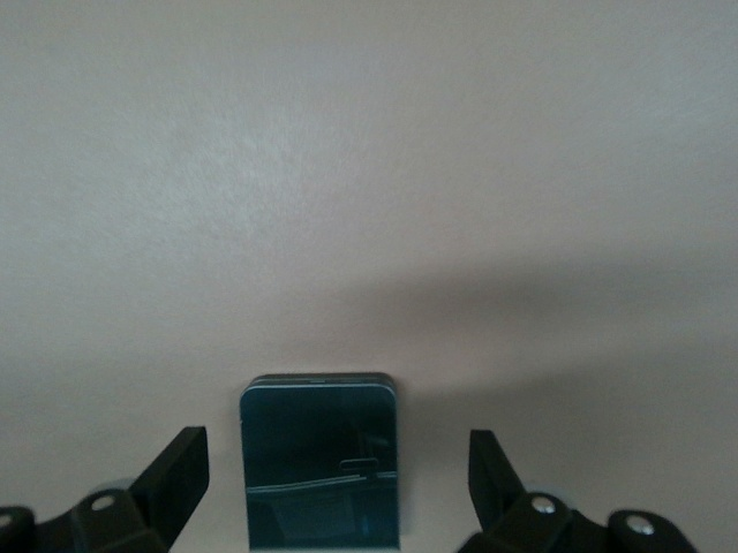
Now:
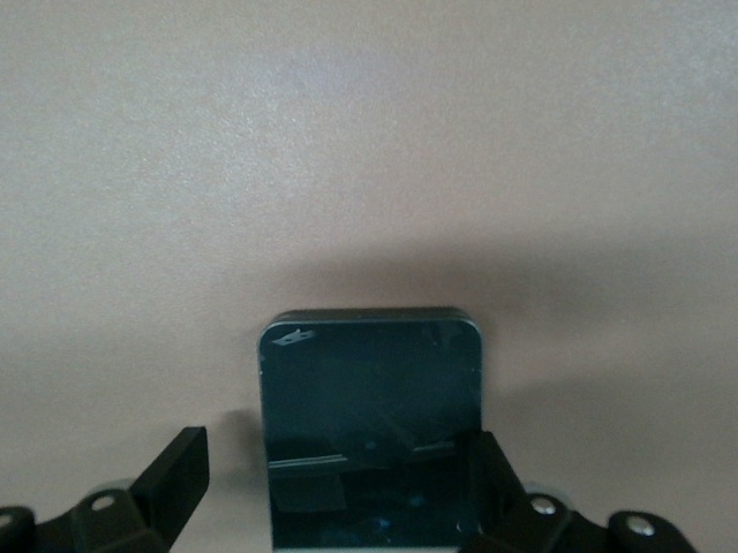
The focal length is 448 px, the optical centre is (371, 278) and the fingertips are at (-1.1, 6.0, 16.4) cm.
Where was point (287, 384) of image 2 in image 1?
[262, 430]
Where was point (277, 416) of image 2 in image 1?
[254, 454]
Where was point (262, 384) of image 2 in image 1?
[242, 429]
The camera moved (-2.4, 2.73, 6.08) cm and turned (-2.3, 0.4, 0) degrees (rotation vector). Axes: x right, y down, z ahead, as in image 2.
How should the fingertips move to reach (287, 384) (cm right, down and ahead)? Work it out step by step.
Same point in image 1: (262, 430)
Lens distortion: small
With the camera's turn undone = (262, 430) rotated by (2.3, -0.4, 0) degrees = (260, 410)
Disparity in x = 260 - 287 = -27 px
Pixels from centre = 260 - 371 = -111 px
Depth = (focal length * move right - pixels from centre * move ahead) / disparity = (448 * (-2.4) - (-111) * 6.08) / (-27) = (-1075.2 - (-674.88)) / (-27) = -400.32 / (-27) = 14.8 cm
Right of the camera = (x - centre x) * depth / focal length = (287 - 371) * 14.8 / 448 = -2.8 cm
Down from the camera = (y - centre y) * depth / focal length = (384 - 278) * 14.8 / 448 = 3.5 cm
Offset = (right, down, depth) - fingertips = (-2.8, 3.5, 14.8) - (-1.1, 6.0, 16.4) = (-1.7, -2.5, -1.6) cm
Would the fingertips close on that exact spot? no
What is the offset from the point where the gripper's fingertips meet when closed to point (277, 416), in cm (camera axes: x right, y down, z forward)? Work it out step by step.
Same point in image 1: (254, 454)
Lens distortion: small
With the camera's turn undone = (254, 454) rotated by (2.3, -0.4, 0) degrees = (252, 434)
Disparity in x = 252 - 277 = -25 px
Pixels from centre = 252 - 371 = -119 px
Depth = (focal length * move right - pixels from centre * move ahead) / disparity = (448 * (-2.4) - (-119) * 6.08) / (-25) = (-1075.2 - (-723.52)) / (-25) = -351.68 / (-25) = 14.1 cm
Right of the camera = (x - centre x) * depth / focal length = (277 - 371) * 14.1 / 448 = -3.0 cm
Down from the camera = (y - centre y) * depth / focal length = (416 - 278) * 14.1 / 448 = 4.3 cm
Offset = (right, down, depth) - fingertips = (-3.0, 4.3, 14.1) - (-1.1, 6.0, 16.4) = (-1.9, -1.7, -2.3) cm
Would the fingertips close on that exact spot? no
